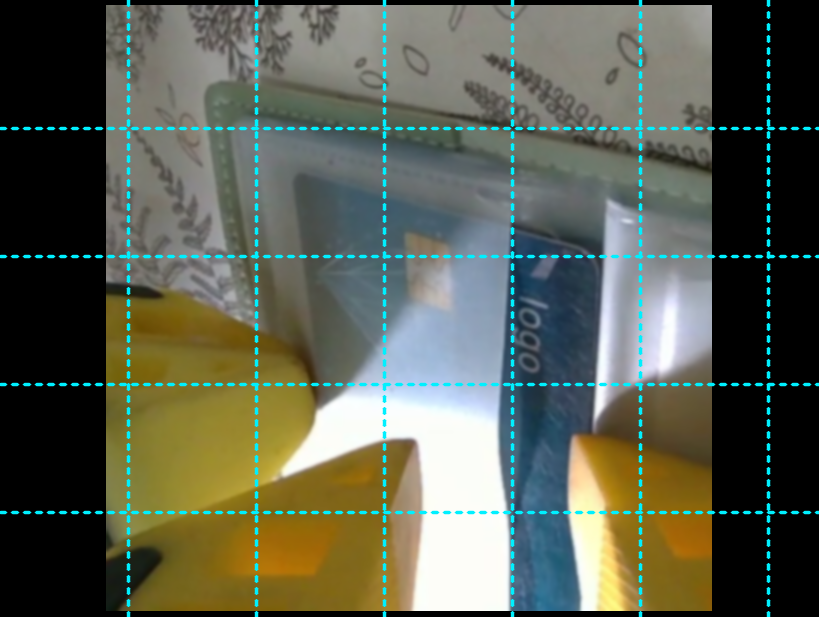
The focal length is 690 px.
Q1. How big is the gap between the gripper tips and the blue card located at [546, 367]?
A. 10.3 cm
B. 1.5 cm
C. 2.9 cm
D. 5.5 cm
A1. B.

